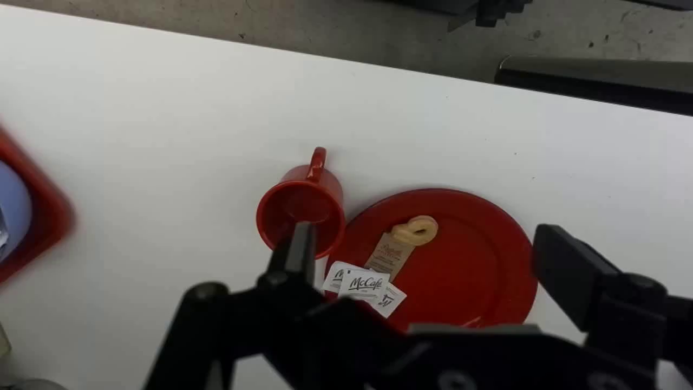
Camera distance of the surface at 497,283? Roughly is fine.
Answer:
Roughly 50 cm.
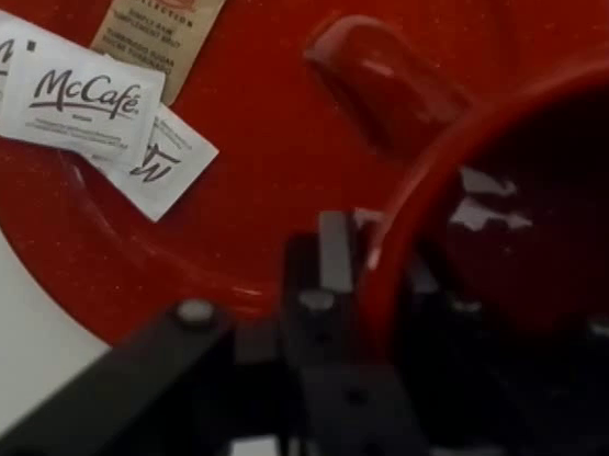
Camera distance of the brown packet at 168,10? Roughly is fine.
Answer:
Roughly 33 cm.
